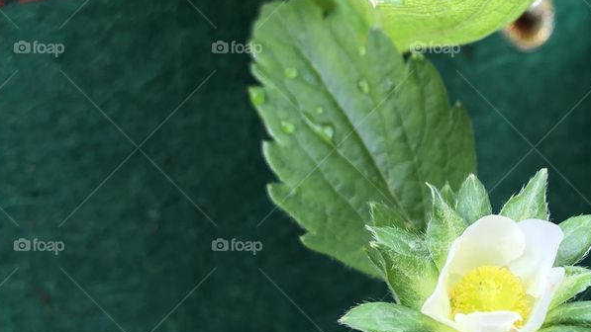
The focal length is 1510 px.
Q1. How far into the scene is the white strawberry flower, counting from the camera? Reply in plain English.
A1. Its depth is about 17.3 centimetres.

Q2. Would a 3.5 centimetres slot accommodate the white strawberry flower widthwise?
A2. yes

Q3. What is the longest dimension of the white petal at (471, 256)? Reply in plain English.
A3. It's about 1.5 centimetres long.

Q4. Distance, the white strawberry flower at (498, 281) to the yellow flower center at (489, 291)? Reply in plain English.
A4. It's about 0.2 centimetres.

